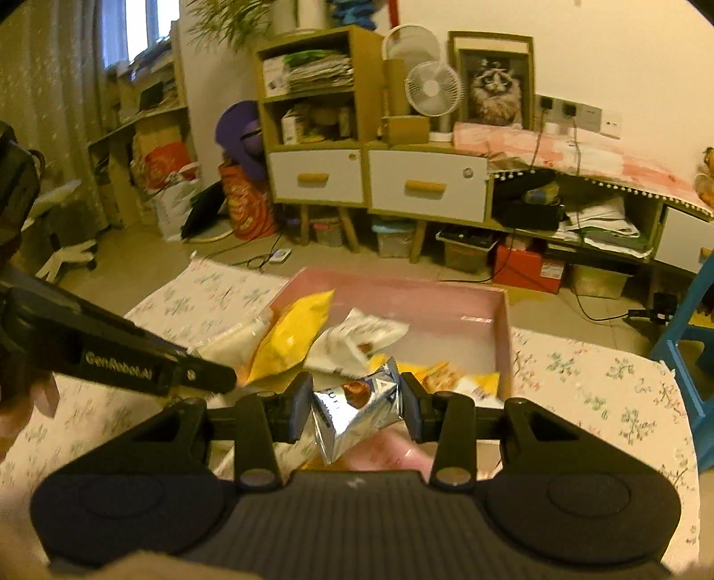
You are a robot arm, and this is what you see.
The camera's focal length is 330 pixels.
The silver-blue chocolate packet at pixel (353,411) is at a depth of 129 mm.
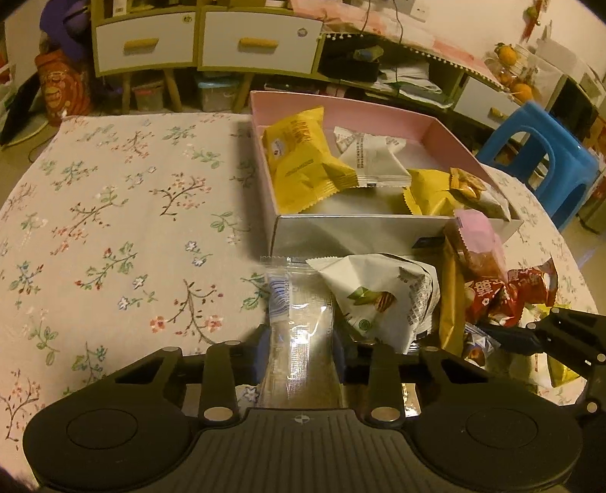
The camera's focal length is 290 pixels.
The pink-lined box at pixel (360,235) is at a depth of 188 mm.
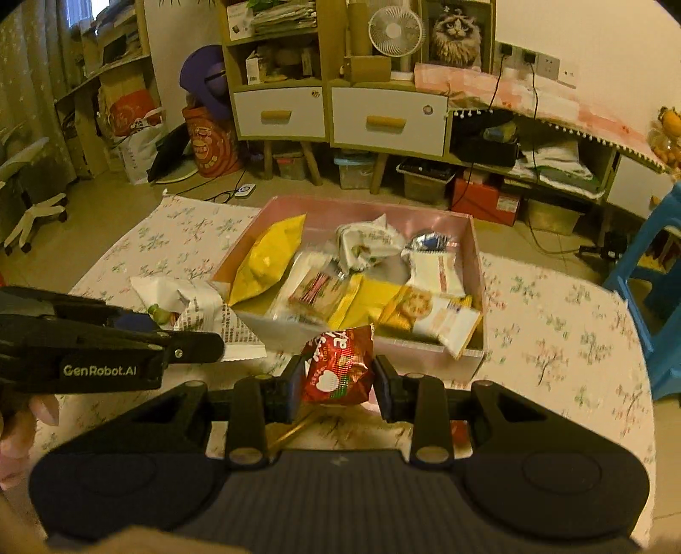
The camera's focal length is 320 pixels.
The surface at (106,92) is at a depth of 1099 mm.
